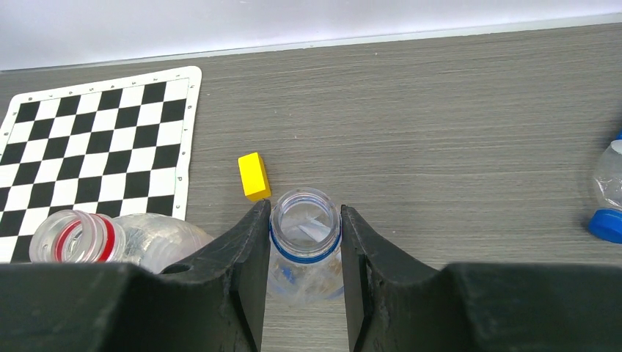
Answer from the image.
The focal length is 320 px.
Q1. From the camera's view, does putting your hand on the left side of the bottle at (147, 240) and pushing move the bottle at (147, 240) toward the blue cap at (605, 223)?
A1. yes

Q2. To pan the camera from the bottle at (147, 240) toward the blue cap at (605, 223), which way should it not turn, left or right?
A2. left

